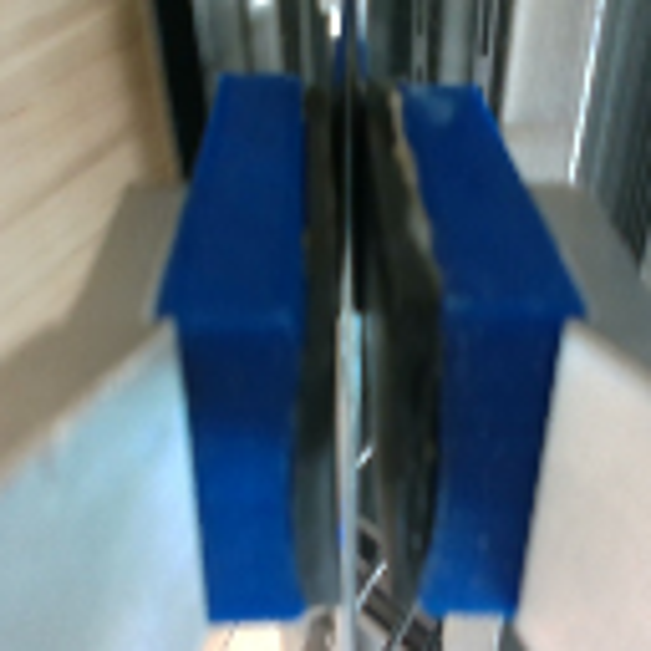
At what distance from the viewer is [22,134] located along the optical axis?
5.46 inches

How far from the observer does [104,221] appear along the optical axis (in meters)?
0.16

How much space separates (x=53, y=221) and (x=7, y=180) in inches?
0.54

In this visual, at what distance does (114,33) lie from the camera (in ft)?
0.50

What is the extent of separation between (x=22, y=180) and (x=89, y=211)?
0.062ft

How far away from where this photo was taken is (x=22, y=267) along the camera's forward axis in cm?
14.6

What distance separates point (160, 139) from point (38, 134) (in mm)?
36

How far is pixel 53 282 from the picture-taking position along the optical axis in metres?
0.15

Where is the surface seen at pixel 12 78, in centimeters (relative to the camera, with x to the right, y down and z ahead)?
(-6.6, -3.9, 13.4)

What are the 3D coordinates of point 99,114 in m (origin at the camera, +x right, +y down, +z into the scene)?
(-0.055, -0.038, 0.154)

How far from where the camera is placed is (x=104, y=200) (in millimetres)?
161

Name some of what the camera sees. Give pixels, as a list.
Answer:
- tray [348,429]

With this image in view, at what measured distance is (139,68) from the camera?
0.529 feet

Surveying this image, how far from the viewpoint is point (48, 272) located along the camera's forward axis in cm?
15.2

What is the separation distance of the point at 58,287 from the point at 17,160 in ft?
0.09
